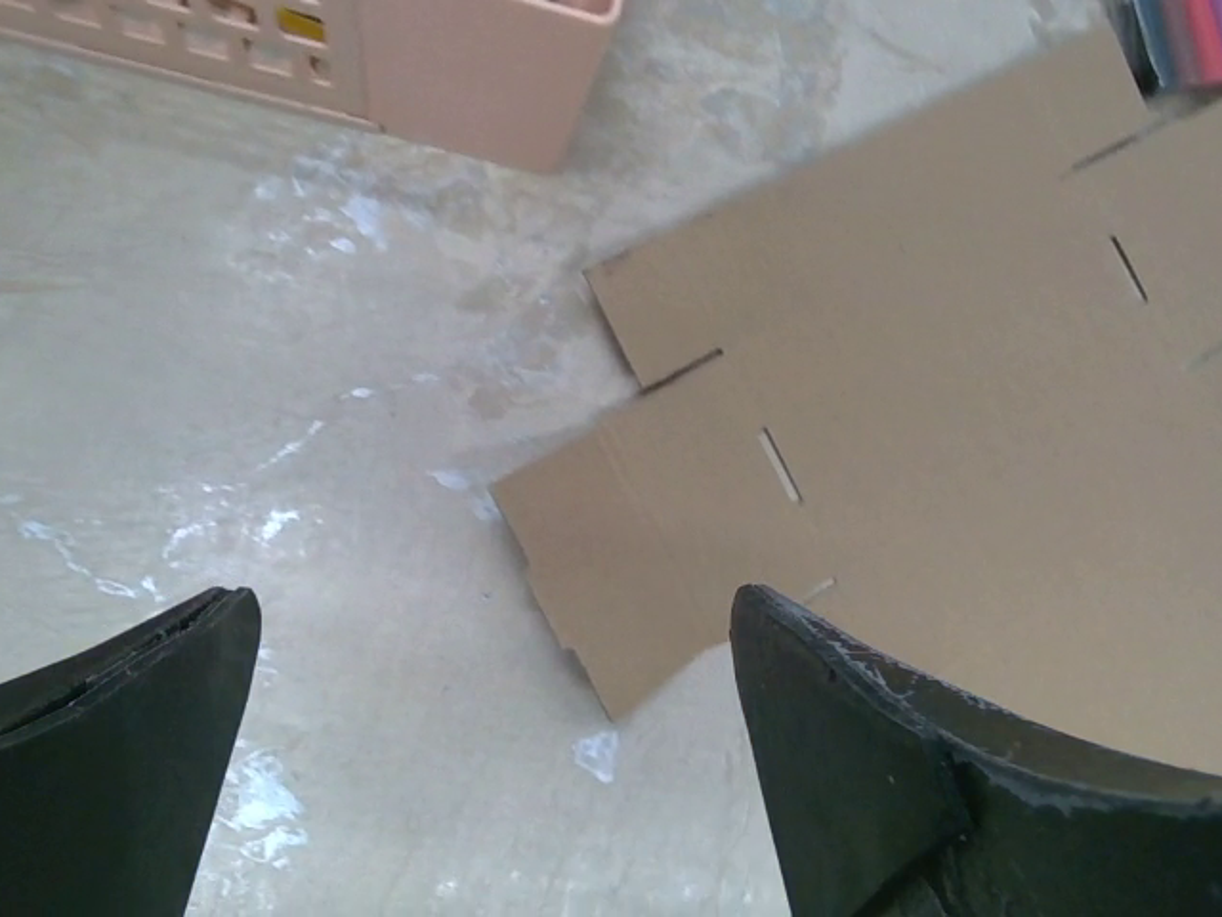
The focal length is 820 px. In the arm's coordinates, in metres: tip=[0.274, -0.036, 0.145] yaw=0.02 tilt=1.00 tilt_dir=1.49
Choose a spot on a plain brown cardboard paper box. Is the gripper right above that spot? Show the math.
Plain brown cardboard paper box: pixel (1012, 415)
Going straight down, the gripper lands at: (449, 603)
Offset right in the image ≈ 0.216 m
Offset up in the image ≈ 0.072 m
Image right, in the arm's axes = (cos(yaw), sin(yaw)) = (cos(0.02), sin(0.02)) = (1.000, 0.020)
Image up, in the arm's axes = (-sin(yaw), cos(yaw)) = (-0.020, 1.000)
Move = offset right * image right + offset up * image up = 0.216 * (1.000, 0.020) + 0.072 * (-0.020, 1.000) = (0.215, 0.076) m
Target = tip + move = (0.274, -0.036) + (0.215, 0.076) = (0.489, 0.040) m
Length of the move = sqrt(0.215^2 + 0.076^2) = 0.228 m
Lined up (within 0.02 m)? 0.228 >= 0.02, so no
